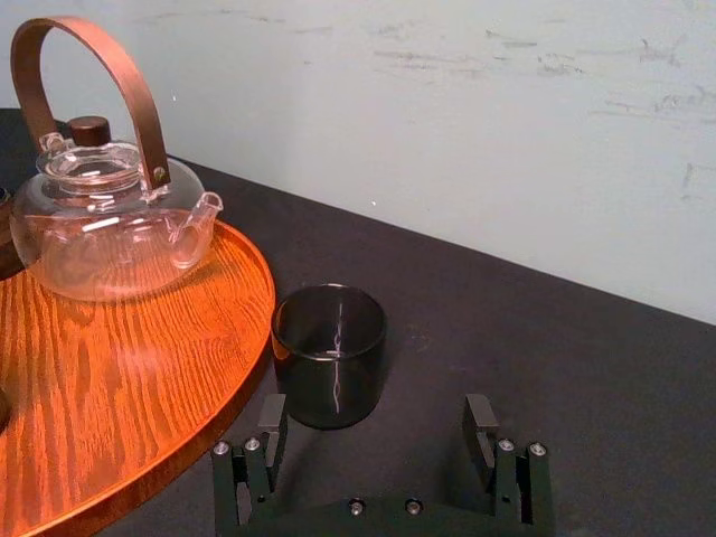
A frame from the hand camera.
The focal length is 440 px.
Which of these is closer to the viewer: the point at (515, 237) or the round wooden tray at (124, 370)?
the round wooden tray at (124, 370)

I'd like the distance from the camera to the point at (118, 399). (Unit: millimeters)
261 millimeters

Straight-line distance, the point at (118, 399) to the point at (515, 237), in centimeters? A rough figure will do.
34 centimeters

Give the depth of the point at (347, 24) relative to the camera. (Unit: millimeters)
395 millimeters

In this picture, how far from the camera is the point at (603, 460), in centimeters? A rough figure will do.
25 centimeters

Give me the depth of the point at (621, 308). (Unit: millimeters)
363 millimeters

